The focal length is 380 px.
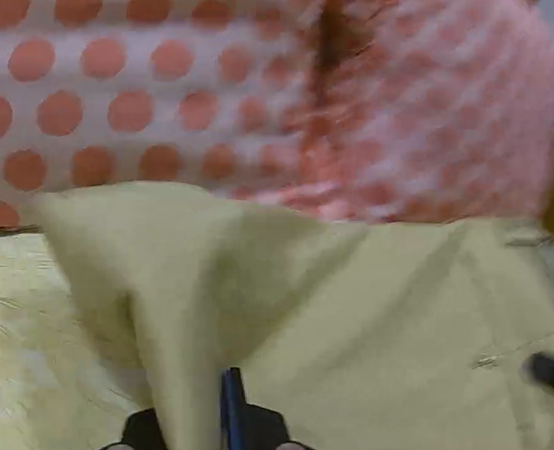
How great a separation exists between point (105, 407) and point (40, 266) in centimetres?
10.7

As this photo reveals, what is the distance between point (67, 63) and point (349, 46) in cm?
28.7

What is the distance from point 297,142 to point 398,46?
15.7 cm

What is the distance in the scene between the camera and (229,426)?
8.4 centimetres

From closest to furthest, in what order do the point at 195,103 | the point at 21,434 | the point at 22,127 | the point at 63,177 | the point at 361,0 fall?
the point at 21,434 < the point at 22,127 < the point at 63,177 < the point at 195,103 < the point at 361,0

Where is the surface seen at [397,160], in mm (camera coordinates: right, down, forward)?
(120, -65, 363)

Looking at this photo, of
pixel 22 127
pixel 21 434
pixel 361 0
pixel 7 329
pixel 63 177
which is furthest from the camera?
pixel 361 0

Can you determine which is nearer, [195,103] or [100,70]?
[100,70]

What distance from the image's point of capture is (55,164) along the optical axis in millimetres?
206

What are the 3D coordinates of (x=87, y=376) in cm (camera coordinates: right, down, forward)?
(-9.0, 7.2, 15.7)

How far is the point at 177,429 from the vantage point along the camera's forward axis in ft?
0.26

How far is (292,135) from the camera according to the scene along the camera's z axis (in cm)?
31.1

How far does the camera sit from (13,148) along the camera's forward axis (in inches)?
7.43

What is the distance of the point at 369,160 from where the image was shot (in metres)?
0.37

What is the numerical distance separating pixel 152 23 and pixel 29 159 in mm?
116

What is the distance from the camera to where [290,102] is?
0.30 m

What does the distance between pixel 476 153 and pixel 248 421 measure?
0.38 metres

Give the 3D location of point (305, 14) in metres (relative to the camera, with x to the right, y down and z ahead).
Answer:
(0.029, -0.169, 0.273)

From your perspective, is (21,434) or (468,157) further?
(468,157)

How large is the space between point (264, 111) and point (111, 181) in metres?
0.12

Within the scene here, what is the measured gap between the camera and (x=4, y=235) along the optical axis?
21.2 cm

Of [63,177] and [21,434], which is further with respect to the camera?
[63,177]

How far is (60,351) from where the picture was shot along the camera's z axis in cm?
16.3
